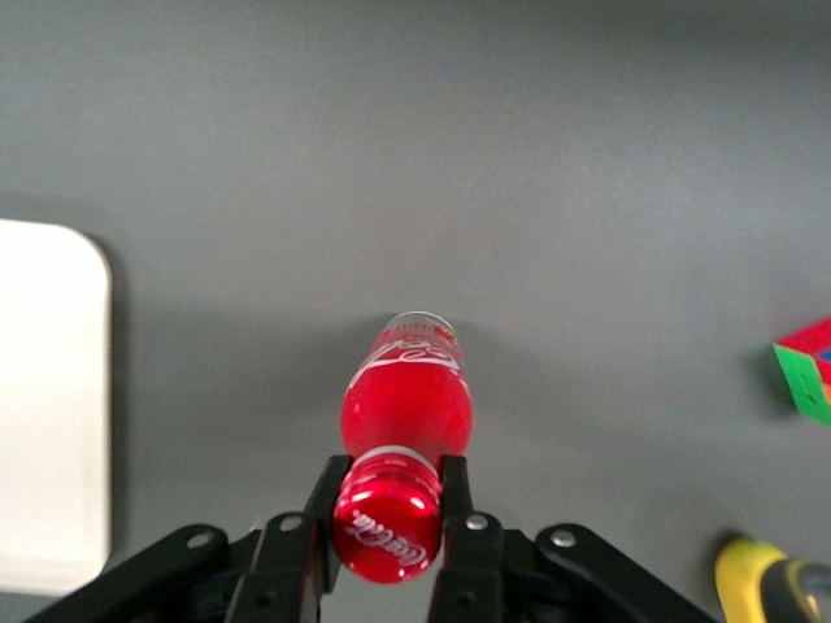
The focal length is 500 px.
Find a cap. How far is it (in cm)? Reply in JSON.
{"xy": [387, 509], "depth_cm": 12.2}
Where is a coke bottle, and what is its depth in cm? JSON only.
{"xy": [405, 414], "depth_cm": 16.6}
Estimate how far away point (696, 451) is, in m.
0.338
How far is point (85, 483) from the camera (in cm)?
34.2
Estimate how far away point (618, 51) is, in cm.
30.0
